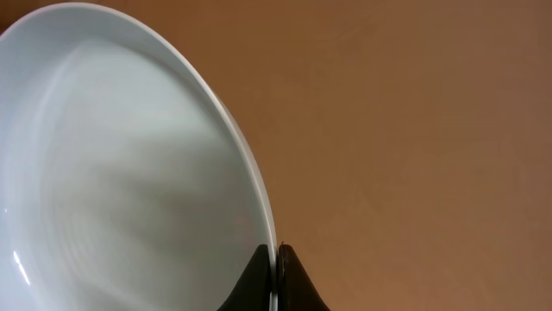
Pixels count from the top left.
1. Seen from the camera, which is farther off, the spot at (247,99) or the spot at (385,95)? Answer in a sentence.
The spot at (247,99) is further.
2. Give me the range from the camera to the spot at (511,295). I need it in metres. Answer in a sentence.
That's 0.288m.
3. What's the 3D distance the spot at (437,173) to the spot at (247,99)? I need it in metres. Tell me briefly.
About 0.224m apart.
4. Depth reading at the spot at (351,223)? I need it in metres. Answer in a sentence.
It's about 0.326m away.
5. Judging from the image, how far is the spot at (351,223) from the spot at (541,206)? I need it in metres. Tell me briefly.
0.179m
